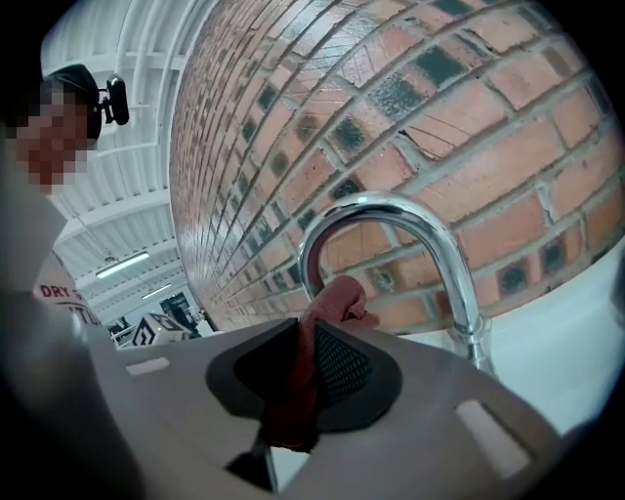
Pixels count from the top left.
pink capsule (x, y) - not in this picture
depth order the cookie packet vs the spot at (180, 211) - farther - no cookie packet in this image
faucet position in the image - (429, 229)
